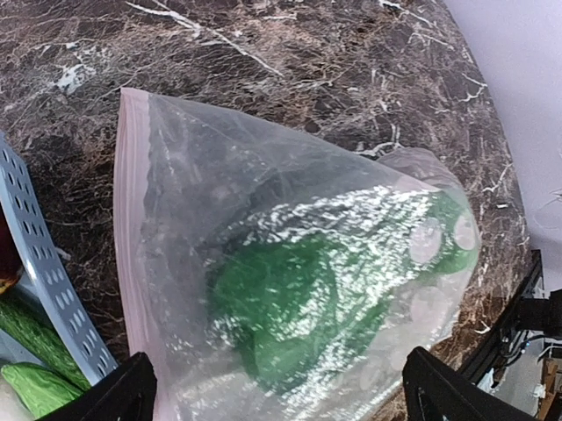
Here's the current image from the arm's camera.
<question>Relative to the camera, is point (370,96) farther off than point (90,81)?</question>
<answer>yes</answer>
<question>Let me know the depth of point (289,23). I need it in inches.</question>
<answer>11.1</answer>
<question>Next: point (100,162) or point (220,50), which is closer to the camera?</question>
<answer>point (100,162)</answer>
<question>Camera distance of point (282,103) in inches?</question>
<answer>10.4</answer>
